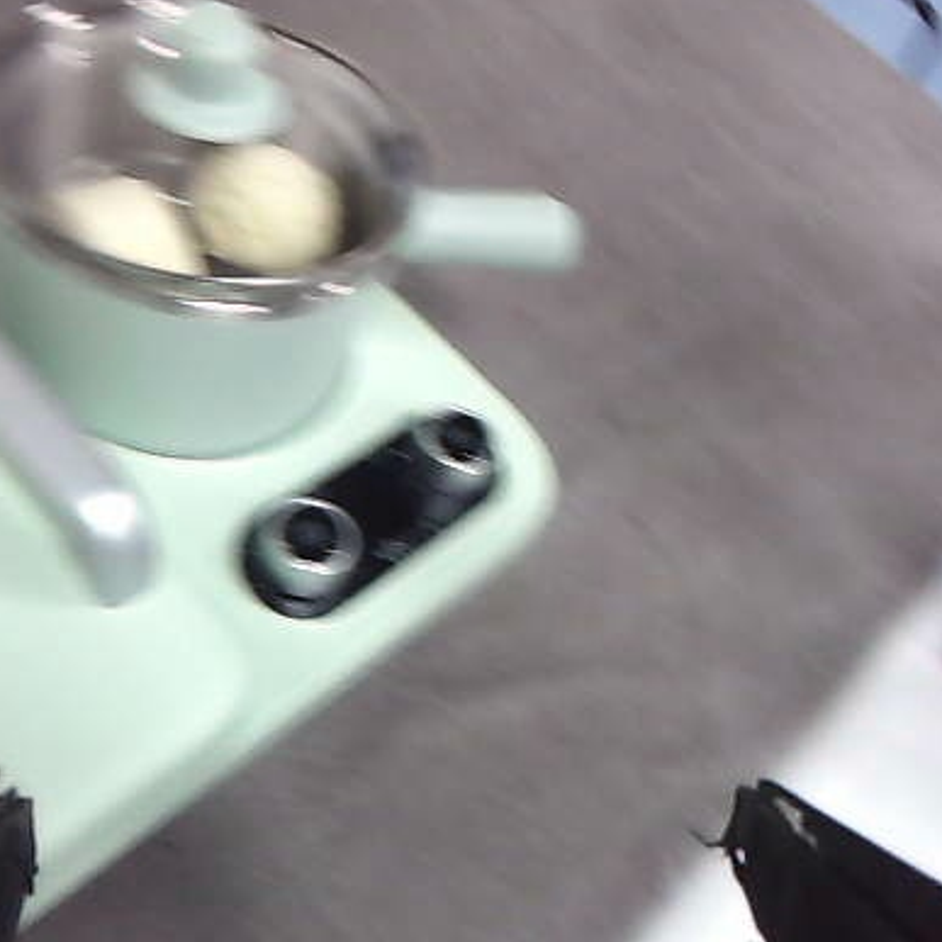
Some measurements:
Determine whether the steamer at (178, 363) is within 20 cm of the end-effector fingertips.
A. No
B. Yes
A

